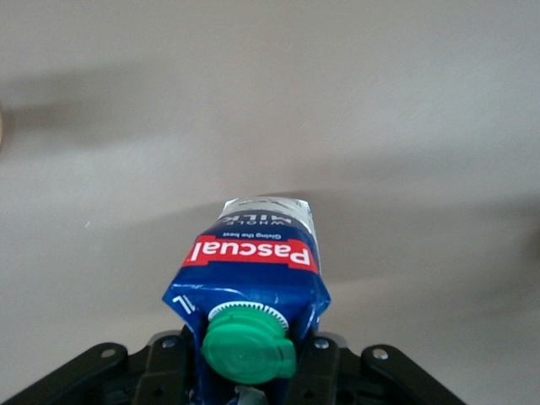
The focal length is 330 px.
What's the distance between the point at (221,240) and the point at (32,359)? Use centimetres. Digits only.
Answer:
36.1
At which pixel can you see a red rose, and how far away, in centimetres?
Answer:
Not in view.
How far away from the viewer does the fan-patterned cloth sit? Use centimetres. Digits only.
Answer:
Can't see any fan-patterned cloth.
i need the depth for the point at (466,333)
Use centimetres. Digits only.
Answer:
37.9
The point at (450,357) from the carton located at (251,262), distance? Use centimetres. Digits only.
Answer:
37.0
